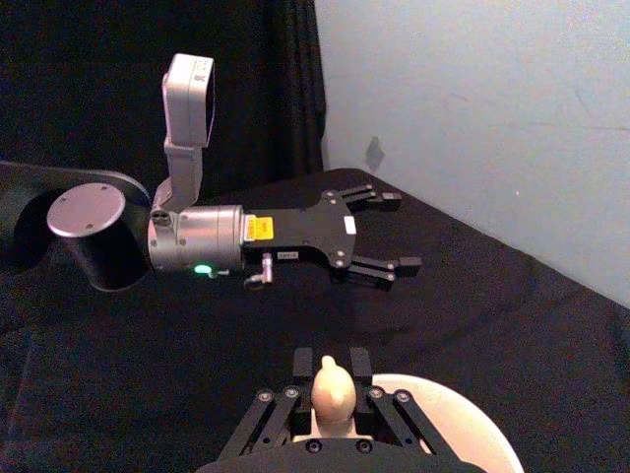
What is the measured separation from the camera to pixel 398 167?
71.9 cm

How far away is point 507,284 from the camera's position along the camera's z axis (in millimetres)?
455

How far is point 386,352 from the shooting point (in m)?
0.379

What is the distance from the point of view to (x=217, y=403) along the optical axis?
0.338 meters

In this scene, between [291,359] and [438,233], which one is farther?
[438,233]

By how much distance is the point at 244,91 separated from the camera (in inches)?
34.39

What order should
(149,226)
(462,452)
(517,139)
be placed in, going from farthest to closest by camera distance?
(517,139) → (149,226) → (462,452)

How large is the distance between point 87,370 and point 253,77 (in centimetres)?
70.1

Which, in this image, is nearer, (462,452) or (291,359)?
(462,452)

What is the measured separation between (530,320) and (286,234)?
0.273 meters

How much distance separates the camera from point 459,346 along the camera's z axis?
14.88 inches

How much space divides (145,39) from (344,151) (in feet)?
1.512

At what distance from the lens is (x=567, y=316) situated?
1.312 ft

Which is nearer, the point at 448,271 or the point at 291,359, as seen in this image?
the point at 291,359

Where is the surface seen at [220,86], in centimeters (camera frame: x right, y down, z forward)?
(-20.2, -33.0, 84.6)

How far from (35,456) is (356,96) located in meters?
0.724

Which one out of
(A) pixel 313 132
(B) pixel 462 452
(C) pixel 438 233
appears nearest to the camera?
(B) pixel 462 452

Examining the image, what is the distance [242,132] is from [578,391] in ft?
2.620

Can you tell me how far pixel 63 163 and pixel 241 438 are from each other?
33.29 inches

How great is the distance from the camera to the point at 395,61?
2.111ft

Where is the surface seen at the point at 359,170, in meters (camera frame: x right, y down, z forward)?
(0.099, -0.141, 0.828)

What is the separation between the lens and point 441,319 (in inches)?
16.29

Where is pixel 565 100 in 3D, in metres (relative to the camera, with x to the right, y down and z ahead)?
(0.272, -0.148, 0.414)
